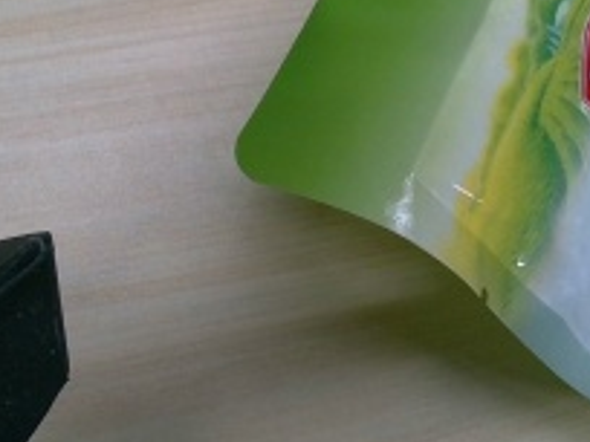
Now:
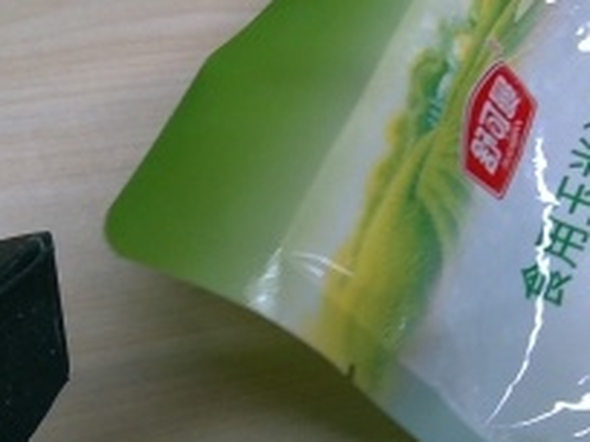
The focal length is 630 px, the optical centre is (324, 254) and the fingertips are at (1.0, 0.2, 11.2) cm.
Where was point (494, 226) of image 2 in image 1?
out of view
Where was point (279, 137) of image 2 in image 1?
[397, 67]
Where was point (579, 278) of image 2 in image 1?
out of view
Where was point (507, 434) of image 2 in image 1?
out of view
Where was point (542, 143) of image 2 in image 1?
out of view
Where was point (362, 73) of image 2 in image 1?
[481, 0]
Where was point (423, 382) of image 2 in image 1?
[550, 311]
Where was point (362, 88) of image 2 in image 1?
[482, 14]
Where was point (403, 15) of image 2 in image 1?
out of view
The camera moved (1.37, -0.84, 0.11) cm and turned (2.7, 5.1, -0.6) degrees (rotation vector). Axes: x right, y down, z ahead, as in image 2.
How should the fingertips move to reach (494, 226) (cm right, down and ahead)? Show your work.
In image 1: out of view, so can't triangulate
Depth by eye ~ 15.0 cm
Right of the camera = (x - centre x) * depth / focal length = (494 - 324) * 15.0 / 630 = 4.0 cm
Down from the camera = (y - centre y) * depth / focal length = (226 - 254) * 15.0 / 630 = -0.7 cm
From the fingertips = (right, down, depth) - fingertips = (4.0, -0.7, 15.0) - (1.0, 0.2, 11.2) = (3.0, -0.9, 3.8) cm
Would closing now pinch that exact spot? no
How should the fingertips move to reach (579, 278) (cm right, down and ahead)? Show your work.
In image 1: out of view, so can't triangulate
Depth by eye ~ 15.4 cm
Right of the camera = (x - centre x) * depth / focal length = (579 - 324) * 15.4 / 630 = 6.2 cm
Down from the camera = (y - centre y) * depth / focal length = (278 - 254) * 15.4 / 630 = 0.6 cm
From the fingertips = (right, down, depth) - fingertips = (6.2, 0.6, 15.4) - (1.0, 0.2, 11.2) = (5.2, 0.4, 4.2) cm
Would closing now pinch that exact spot? no
